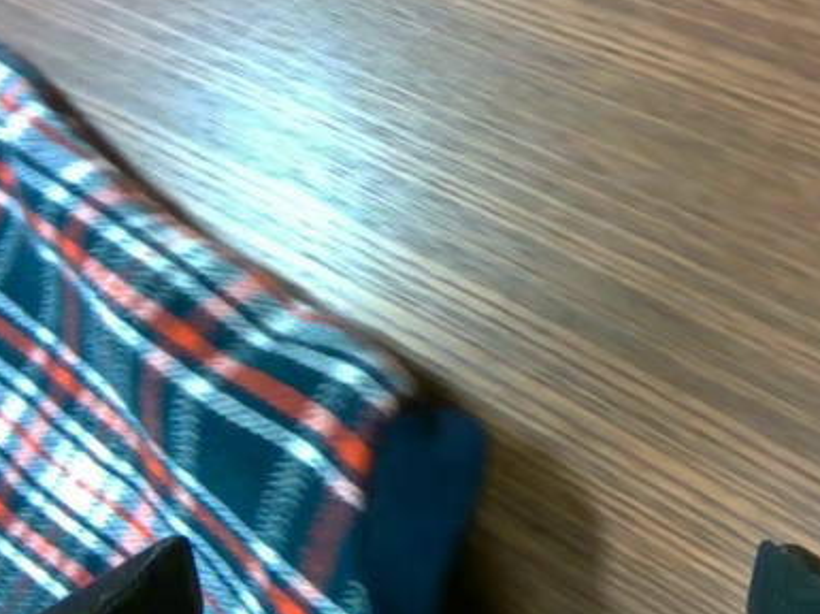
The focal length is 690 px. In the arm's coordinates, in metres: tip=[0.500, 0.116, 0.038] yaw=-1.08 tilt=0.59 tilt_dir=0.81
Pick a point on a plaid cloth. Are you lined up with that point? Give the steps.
Plaid cloth: pixel (88, 395)
Spot straight below the gripper: (541, 522)
Offset right in the picture ≈ -0.109 m
Offset up in the picture ≈ 0.027 m
Picture right, in the arm's axes = (cos(yaw), sin(yaw)) = (cos(-1.08), sin(-1.08)) = (0.471, -0.882)
Picture up, in the arm's axes = (-sin(yaw), cos(yaw)) = (0.882, 0.471)
Move = offset right × picture right + offset up × picture up = -0.109 × (0.471, -0.882) + 0.027 × (0.882, 0.471) = (-0.028, 0.109) m
New position = tip + move = (0.500, 0.116) + (-0.028, 0.109) = (0.472, 0.225) m
Distance to move = √((-0.028)² + 0.109²) = 0.113 m
Lined up (within 0.02 m)? 0.113 ≥ 0.02, so no
